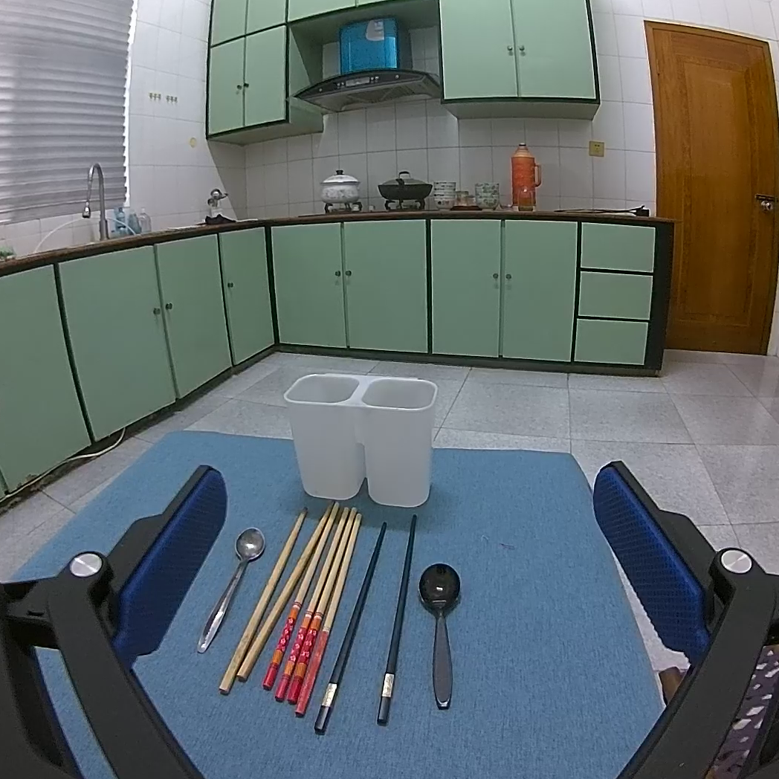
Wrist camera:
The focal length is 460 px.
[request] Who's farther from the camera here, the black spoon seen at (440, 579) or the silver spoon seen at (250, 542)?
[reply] silver spoon
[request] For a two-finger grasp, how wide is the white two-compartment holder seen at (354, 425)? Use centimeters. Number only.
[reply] 14.1
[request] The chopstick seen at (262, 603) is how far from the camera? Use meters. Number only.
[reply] 0.319
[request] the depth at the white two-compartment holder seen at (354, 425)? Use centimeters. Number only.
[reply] 44.1
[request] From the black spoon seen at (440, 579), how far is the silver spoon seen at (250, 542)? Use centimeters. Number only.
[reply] 18.9
